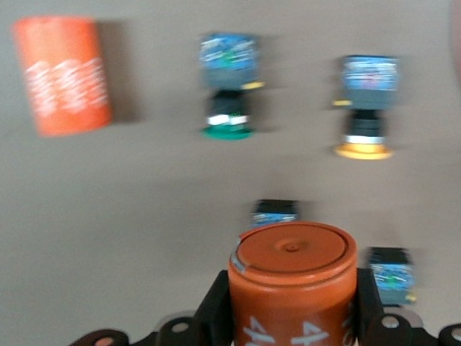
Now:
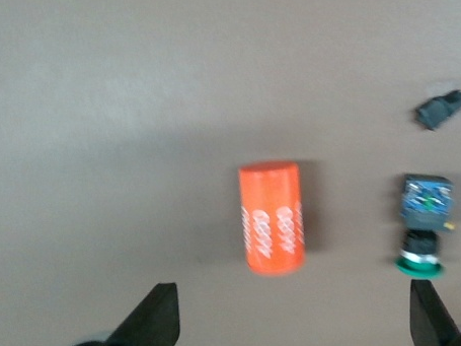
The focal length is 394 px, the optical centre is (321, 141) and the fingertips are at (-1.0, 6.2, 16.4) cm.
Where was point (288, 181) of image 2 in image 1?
[74, 33]
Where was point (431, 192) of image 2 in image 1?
[232, 46]
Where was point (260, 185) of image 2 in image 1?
[39, 36]
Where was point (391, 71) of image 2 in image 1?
out of view
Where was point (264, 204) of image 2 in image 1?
[44, 57]
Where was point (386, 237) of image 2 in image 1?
[200, 105]
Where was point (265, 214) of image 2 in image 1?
[45, 68]
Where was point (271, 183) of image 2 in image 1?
[51, 34]
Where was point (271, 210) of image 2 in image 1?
[52, 64]
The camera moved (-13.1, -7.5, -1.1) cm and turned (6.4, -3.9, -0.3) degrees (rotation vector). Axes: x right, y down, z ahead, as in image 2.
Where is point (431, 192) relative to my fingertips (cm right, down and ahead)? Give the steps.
In image 1: (232, 46)
Lens distortion: small
Corrected for the turn = (232, 46) rotated by (-6.4, 3.9, 0.3) degrees = (262, 92)
Disparity in x = 262 − 431 = -169 px
Pixels from centre = 262 − 321 = -59 px
Depth = (focal length × move right − pixels from centre × move ahead) / disparity = (394 × (-13.1) − (-59) × (-1.1)) / (-169) = (-5161.4 − 64.9) / (-169) = -5226.3 / (-169) = 30.9 cm
Right of the camera = (x − centre x) × depth / focal length = (431 − 321) × 30.9 / 394 = 8.6 cm
Down from the camera = (y − centre y) × depth / focal length = (192 − 141) × 30.9 / 394 = 4.0 cm
From the fingertips = (right, down, depth) − fingertips = (8.6, 4.0, 30.9) − (-1.0, 6.2, 16.4) = (9.6, -2.2, 14.5) cm
Would closing now pinch that exact spot? no
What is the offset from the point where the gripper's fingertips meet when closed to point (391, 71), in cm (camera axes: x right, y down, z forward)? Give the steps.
In image 1: out of view, so can't triangulate
Depth ≈ 31.6 cm
Right of the camera = (x − centre x) × depth / focal length = (391 − 321) × 31.6 / 394 = 5.6 cm
Down from the camera = (y − centre y) × depth / focal length = (71 − 141) × 31.6 / 394 = -5.6 cm
From the fingertips = (right, down, depth) − fingertips = (5.6, -5.6, 31.6) − (-1.0, 6.2, 16.4) = (6.6, -11.8, 15.2) cm
Would closing now pinch that exact spot? no
